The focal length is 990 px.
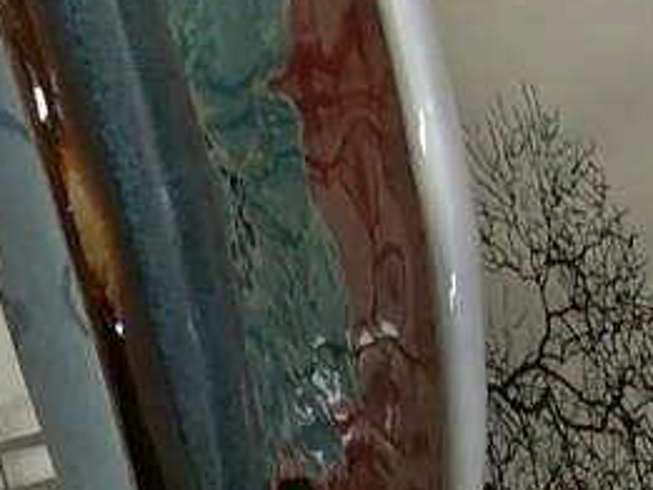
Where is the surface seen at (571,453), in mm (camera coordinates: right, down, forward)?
(66, 56, 261)

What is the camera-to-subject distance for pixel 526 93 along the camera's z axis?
10.41 inches

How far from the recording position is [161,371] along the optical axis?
9.4 cm

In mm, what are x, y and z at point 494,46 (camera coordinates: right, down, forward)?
(44, -51, 269)

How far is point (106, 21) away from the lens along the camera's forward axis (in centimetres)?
8.9

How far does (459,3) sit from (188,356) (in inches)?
7.79

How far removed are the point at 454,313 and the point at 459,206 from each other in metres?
0.013

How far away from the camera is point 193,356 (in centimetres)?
9.6

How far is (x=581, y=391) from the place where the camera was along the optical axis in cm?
25.8

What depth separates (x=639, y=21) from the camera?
0.748ft

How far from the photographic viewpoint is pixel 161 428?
0.095 meters

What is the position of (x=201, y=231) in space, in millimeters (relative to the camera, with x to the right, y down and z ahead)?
(-12, -1, 98)

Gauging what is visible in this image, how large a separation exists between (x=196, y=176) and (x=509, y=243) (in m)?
0.192

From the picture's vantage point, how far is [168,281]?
0.093m

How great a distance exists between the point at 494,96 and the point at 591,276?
0.184ft

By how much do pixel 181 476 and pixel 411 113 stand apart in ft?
0.177

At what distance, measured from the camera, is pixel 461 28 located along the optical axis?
0.275m
